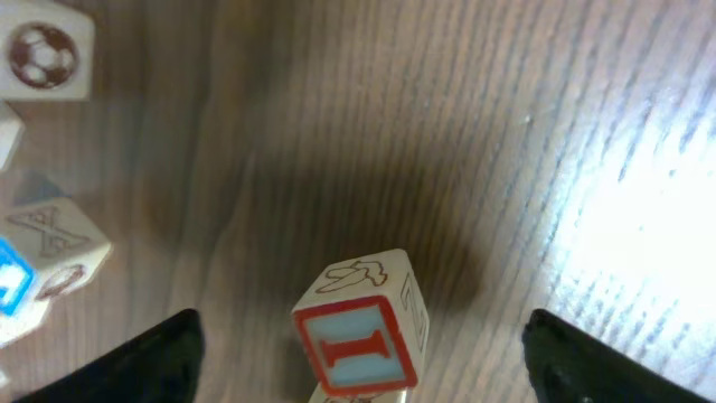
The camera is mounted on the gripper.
Question: How far is the cube located at [46, 31] from the end effector fingertips, in mm?
Answer: 136

